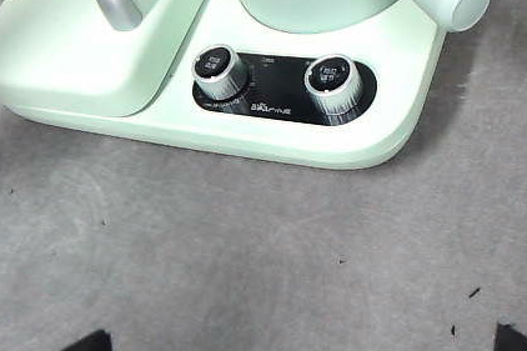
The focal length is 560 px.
[request] From which side should air be blown at the lid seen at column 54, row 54 to move it away from the photo's middle, right or left?
[reply] right
[request] Want the lid farther from the image centre? Push it from which side, left or right?
[reply] right
